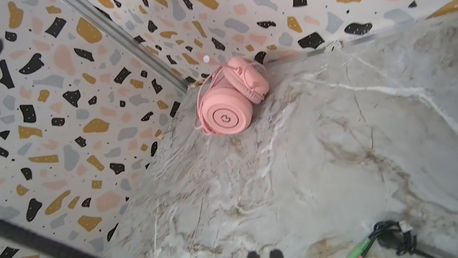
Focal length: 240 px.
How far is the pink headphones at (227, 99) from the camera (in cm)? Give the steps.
Physical span ≈ 16.5 cm
Edge pixels: (208, 135), (249, 61)
Span in the image = sqrt((249 - 208)^2 + (135 - 61)^2) = 85 px
Distance = focal length * physical span / span in the image = 240 * 16.5 / 85 = 46.6 cm
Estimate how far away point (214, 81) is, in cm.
51.8
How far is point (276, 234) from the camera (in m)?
0.341
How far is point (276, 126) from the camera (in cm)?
45.5
